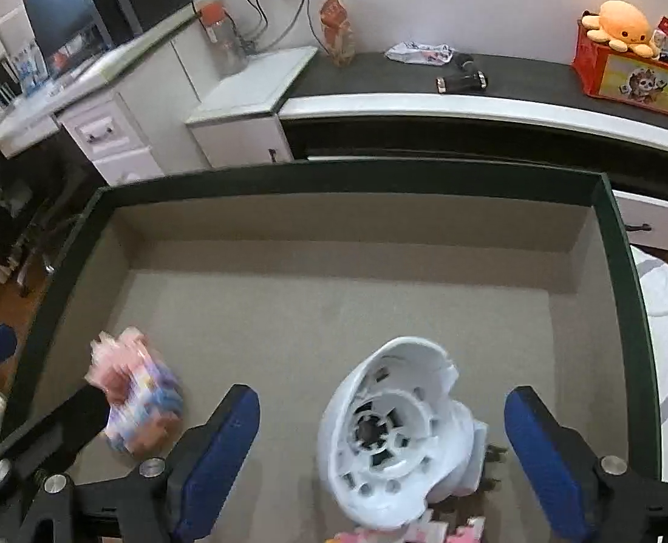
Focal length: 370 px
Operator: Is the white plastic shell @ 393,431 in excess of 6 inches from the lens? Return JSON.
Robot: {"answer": false}
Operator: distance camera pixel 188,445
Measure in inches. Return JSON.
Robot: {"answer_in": 3.1}
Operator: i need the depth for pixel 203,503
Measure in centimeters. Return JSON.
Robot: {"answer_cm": 6.9}
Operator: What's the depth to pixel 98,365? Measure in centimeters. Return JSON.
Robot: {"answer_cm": 16.3}
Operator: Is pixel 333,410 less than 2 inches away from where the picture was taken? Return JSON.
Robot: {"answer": false}
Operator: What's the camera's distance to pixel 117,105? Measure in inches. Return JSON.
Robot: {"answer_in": 30.2}
